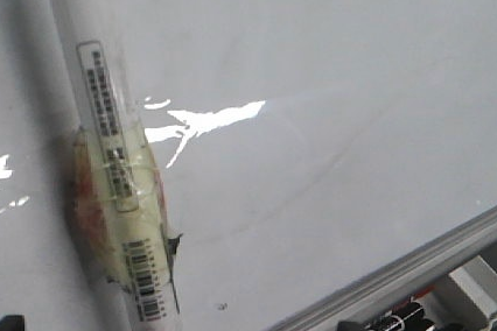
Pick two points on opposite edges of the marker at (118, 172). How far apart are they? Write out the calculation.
Actual size ≈ 2.2 cm
Edge pixels: (77, 183), (154, 164)
Size in pixels = sqrt((154 - 77)^2 + (183 - 164)^2) = 79 px
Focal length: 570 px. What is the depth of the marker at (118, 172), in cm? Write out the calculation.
Depth = focal length * actual size / size in pixels = 570 * 2.2 / 79 = 15.9 cm
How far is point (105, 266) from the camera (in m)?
0.166
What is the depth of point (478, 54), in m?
0.308
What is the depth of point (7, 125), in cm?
14.7
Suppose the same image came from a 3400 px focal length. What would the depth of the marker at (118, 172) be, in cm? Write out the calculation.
Depth = focal length * actual size / size in pixels = 3400 * 2.2 / 79 = 94.7 cm
